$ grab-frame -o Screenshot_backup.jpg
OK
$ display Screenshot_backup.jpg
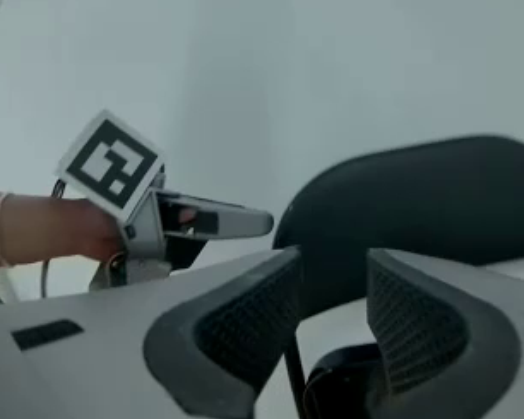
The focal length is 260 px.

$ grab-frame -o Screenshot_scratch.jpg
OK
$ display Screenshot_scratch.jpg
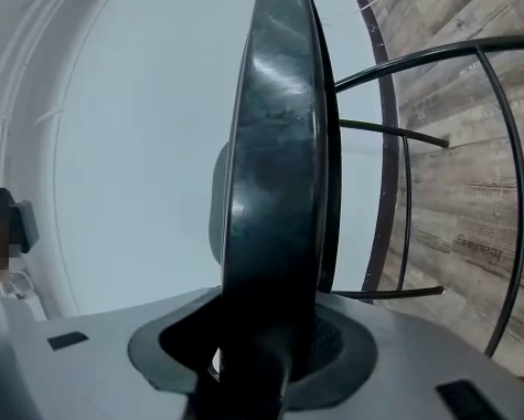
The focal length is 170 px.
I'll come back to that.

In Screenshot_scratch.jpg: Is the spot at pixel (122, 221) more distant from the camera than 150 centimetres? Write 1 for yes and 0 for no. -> 0
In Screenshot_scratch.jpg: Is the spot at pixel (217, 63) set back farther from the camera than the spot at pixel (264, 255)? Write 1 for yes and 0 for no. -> 1
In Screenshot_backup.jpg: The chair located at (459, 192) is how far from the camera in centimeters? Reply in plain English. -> It's roughly 27.1 centimetres from the lens.
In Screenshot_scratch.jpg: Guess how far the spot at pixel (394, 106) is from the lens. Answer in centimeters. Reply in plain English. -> Depth: 52.0 centimetres.
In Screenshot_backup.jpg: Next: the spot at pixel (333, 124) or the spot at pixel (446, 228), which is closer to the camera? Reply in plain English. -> The spot at pixel (446, 228), it seems.
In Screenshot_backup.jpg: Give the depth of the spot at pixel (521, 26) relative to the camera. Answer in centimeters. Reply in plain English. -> Roughly 17.8 centimetres from the viewpoint.
